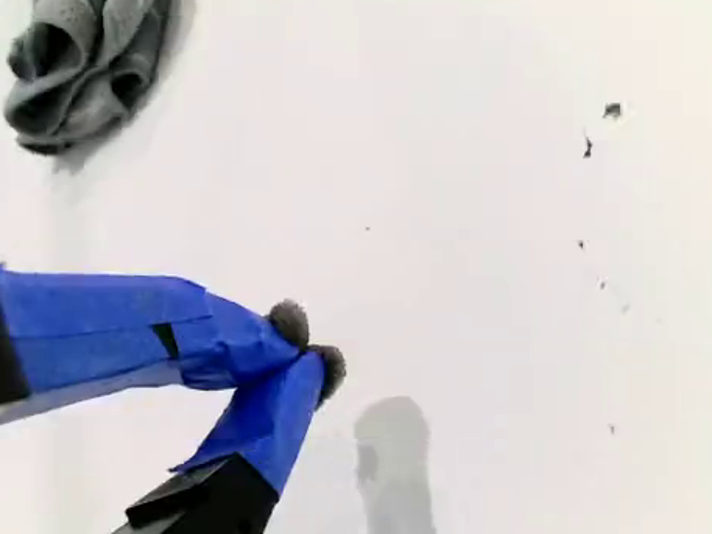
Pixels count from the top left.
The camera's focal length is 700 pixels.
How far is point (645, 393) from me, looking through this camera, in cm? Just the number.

11.8

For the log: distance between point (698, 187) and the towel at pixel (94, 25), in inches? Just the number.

11.4

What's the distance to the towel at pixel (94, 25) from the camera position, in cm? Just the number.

33.0

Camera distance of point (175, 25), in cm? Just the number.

34.3

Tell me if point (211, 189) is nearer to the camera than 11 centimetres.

Nope

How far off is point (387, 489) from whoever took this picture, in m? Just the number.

0.155

